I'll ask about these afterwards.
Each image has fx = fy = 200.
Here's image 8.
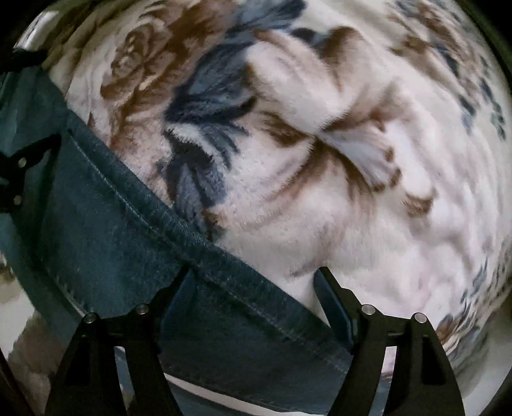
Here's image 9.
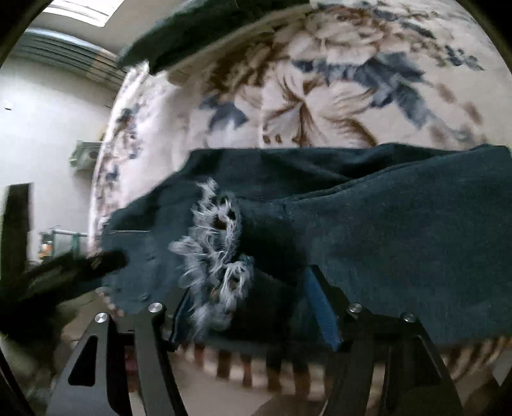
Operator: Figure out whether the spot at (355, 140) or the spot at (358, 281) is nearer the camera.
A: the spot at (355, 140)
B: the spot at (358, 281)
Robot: B
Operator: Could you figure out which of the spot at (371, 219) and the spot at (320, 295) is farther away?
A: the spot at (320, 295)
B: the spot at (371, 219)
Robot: B
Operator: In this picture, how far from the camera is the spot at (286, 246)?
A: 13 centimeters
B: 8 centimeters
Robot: A
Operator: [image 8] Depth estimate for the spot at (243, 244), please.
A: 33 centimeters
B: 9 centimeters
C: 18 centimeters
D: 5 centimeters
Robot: B
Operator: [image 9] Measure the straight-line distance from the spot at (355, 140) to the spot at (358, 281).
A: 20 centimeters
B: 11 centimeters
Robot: B
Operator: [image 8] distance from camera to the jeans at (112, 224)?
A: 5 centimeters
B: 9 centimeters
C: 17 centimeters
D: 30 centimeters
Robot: B
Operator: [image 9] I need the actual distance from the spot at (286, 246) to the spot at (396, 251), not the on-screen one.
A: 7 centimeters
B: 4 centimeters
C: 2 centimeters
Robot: A
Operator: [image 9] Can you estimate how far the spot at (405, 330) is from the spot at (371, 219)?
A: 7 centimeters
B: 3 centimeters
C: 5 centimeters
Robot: A
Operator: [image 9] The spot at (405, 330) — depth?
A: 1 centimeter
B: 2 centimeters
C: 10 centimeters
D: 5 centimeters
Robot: D
